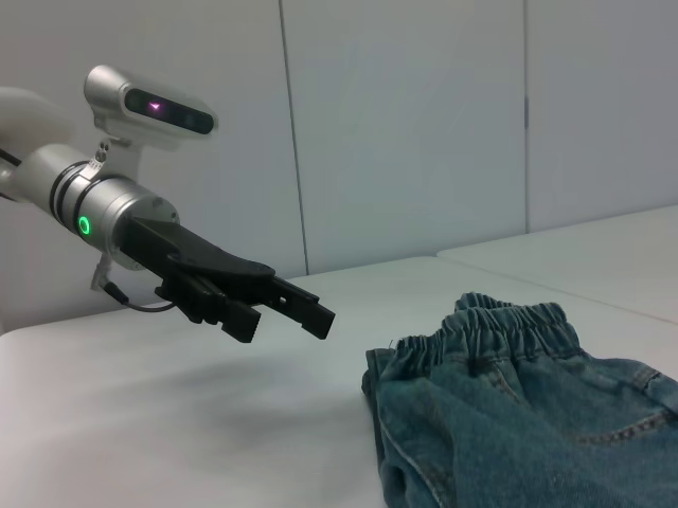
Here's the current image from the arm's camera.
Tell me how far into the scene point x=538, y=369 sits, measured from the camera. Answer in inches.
Somewhere near 17.9in.
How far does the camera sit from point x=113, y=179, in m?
Approximately 0.484m.
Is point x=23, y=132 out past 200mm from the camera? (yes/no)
yes
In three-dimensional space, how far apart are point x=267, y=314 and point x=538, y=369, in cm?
Just about 37.1cm.
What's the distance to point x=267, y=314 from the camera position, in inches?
Depth: 29.5in.
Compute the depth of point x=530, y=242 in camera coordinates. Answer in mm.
It's 1023mm away.
